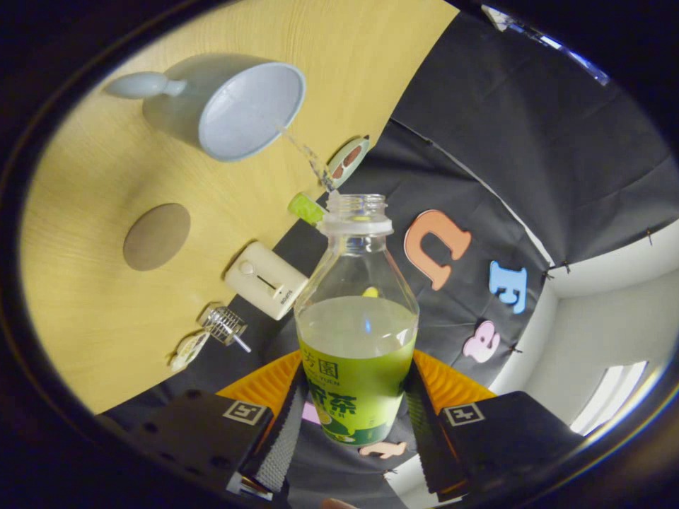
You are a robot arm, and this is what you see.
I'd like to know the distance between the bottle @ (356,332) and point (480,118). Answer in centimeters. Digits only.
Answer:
100.7
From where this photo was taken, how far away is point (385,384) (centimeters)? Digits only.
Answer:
9.5
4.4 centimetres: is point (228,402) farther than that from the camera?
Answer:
yes
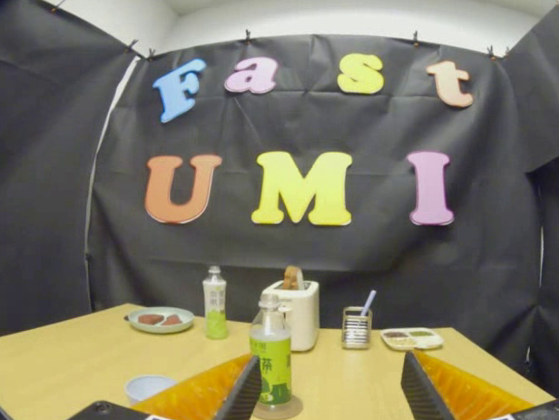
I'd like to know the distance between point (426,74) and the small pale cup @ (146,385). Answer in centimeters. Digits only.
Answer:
133.9
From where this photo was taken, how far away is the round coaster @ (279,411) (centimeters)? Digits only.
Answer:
33.2
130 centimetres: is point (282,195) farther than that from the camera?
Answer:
no
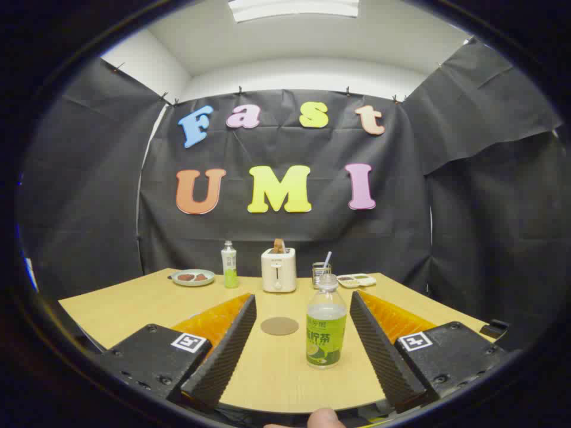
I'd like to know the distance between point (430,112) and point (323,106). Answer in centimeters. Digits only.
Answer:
68.2
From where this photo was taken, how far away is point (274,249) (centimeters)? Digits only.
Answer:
73.1
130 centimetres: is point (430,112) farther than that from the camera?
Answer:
no
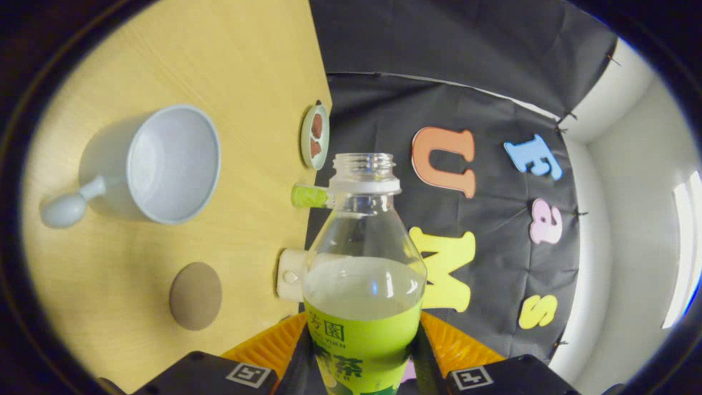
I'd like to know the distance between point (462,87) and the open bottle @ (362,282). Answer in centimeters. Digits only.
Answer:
120.7
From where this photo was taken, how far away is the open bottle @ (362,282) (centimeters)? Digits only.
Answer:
9.3
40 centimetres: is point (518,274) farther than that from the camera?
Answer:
yes
